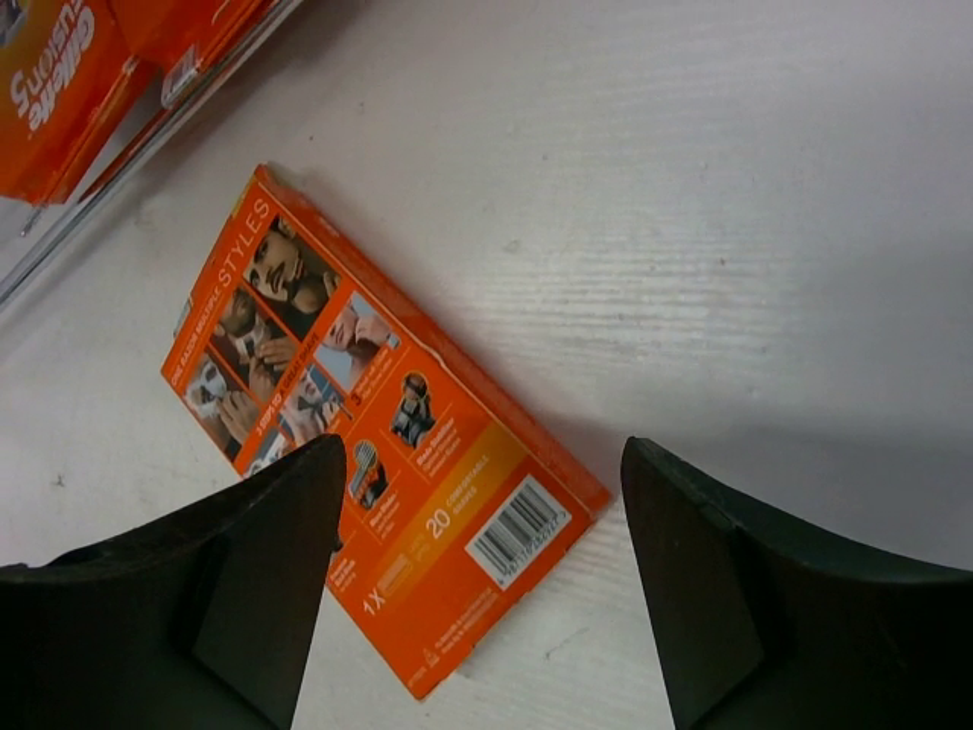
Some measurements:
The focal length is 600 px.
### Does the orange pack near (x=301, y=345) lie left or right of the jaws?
Left.

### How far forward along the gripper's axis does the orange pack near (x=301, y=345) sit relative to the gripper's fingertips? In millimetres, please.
63 millimetres.

